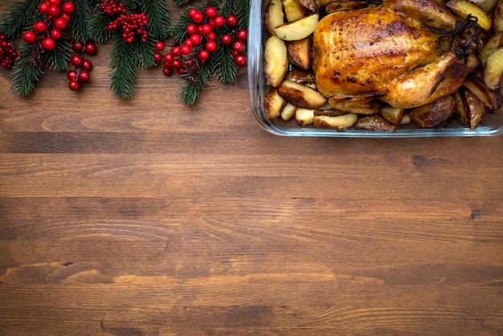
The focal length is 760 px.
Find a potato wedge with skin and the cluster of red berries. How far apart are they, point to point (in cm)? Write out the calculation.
Potato wedge with skin: pixel (275, 60), depth ≈ 93.2 cm
Cluster of red berries: pixel (202, 43), depth ≈ 98.5 cm
Offset in the image plane ≈ 9.7 cm
Depth offset = 98.5 − 93.2 = 5.3 cm
Distance = √(offset in the image plane² + depth offset²) = √(9.7² + 5.3²) = 11.1 cm
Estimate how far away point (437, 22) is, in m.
0.889
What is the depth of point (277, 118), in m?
0.980
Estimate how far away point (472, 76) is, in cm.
91.6
